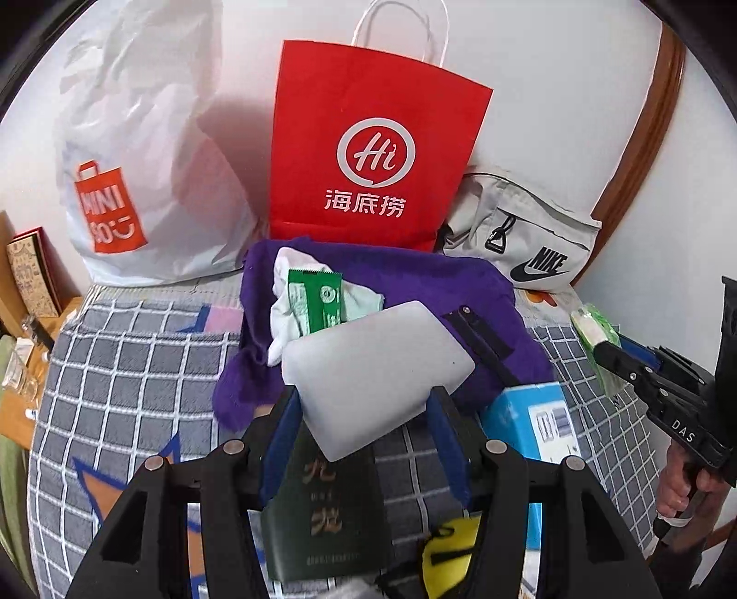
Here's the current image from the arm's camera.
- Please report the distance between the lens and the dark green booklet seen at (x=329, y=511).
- 14.0 cm
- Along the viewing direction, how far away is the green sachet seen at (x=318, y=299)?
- 26.1 cm
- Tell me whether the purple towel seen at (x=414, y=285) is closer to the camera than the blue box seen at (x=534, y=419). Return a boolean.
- false
